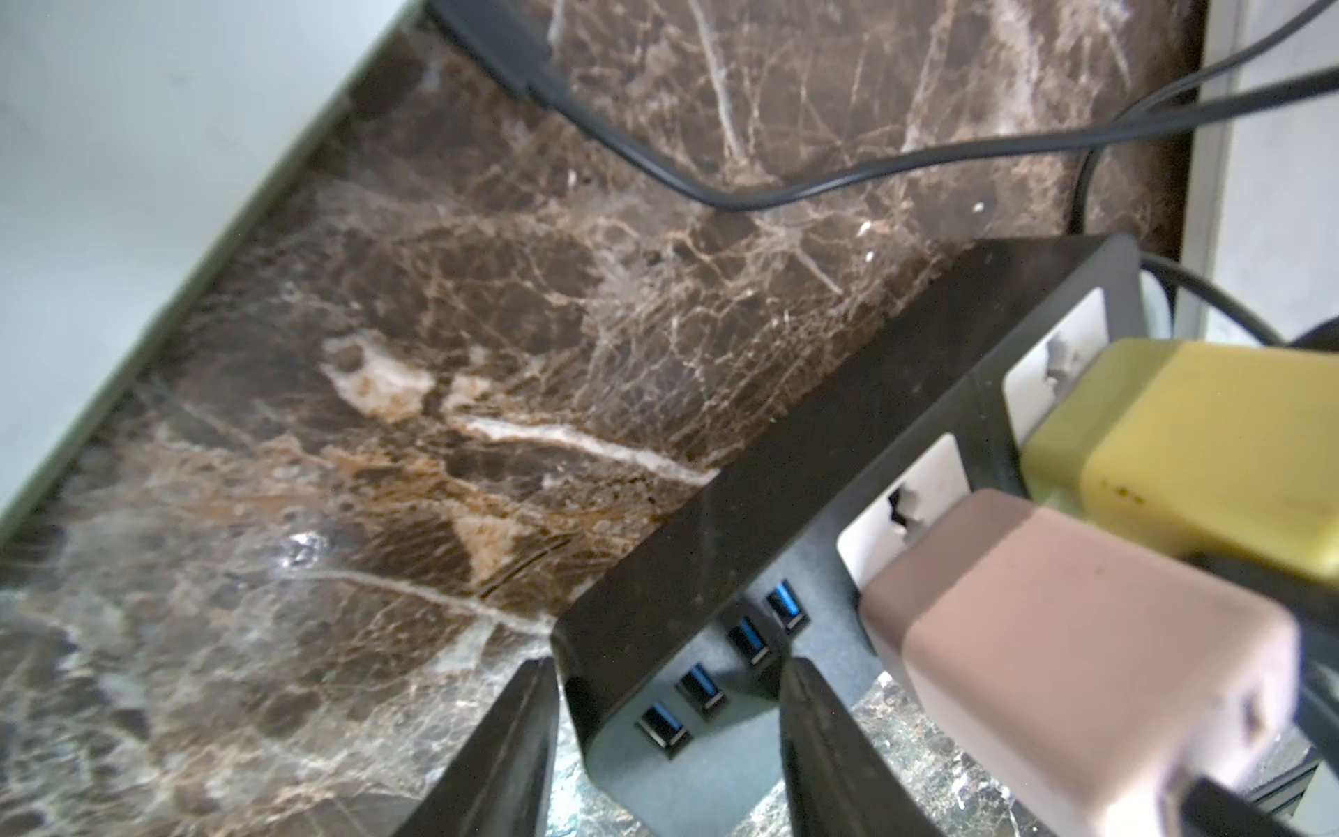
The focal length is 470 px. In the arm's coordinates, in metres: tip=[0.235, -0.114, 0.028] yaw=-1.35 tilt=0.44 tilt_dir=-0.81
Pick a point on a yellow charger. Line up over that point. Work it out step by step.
Yellow charger: at (1188, 446)
Where the gripper would land: (663, 682)
Gap right in the image: about 0.092 m
Gap up in the image: about 0.045 m
Image right, in the arm's axes = (cos(yaw), sin(yaw)) = (cos(-1.35), sin(-1.35)) = (0.219, -0.976)
Image up, in the arm's axes = (-sin(yaw), cos(yaw)) = (0.976, 0.219)
Move = gap right * image right + gap up * image up = 0.092 * (0.219, -0.976) + 0.045 * (0.976, 0.219) = (0.064, -0.080) m
Target = tip + move = (0.235, -0.114) + (0.064, -0.080) = (0.299, -0.194) m
Distance to move = sqrt(0.064^2 + (-0.080)^2) = 0.102 m
Lined up already (within 0.02 m)? 0.102 >= 0.02, so no
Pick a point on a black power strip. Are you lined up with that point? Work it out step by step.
Black power strip: at (732, 591)
Where the gripper would land: (663, 682)
Gap right in the image: about 0.011 m
Gap up in the image: about 0.021 m
Image right, in the arm's axes = (cos(yaw), sin(yaw)) = (cos(-1.35), sin(-1.35)) = (0.219, -0.976)
Image up, in the arm's axes = (-sin(yaw), cos(yaw)) = (0.976, 0.219)
Move = gap right * image right + gap up * image up = 0.011 * (0.219, -0.976) + 0.021 * (0.976, 0.219) = (0.023, -0.006) m
Target = tip + move = (0.235, -0.114) + (0.023, -0.006) = (0.258, -0.120) m
Distance to move = sqrt(0.023^2 + (-0.006)^2) = 0.024 m
Lined up (within 0.02 m)? 0.024 >= 0.02, so no
